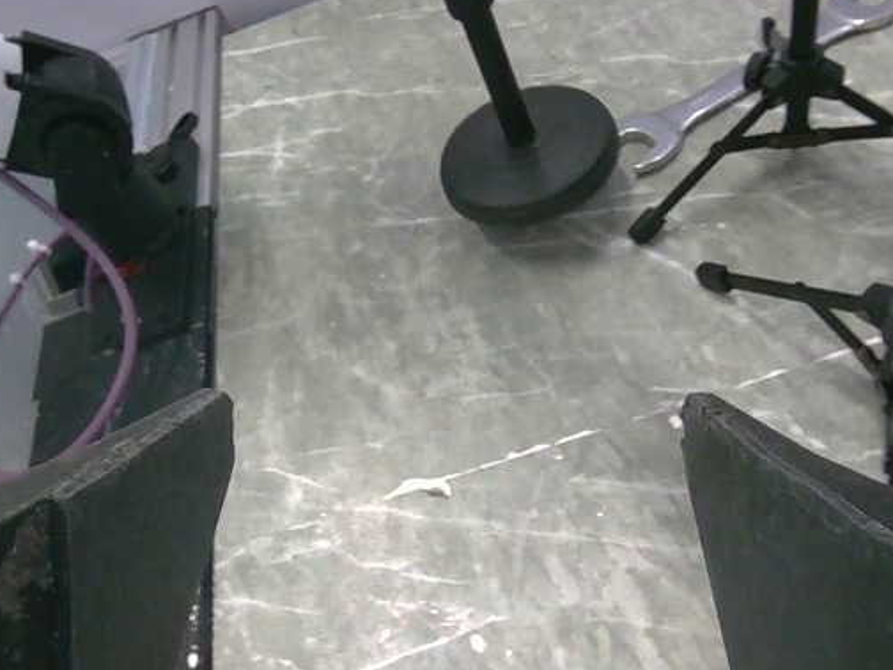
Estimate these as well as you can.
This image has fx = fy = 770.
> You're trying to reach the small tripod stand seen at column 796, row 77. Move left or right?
right
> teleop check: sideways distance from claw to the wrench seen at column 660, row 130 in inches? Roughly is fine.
5 in right
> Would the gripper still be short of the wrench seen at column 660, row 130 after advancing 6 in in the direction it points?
yep
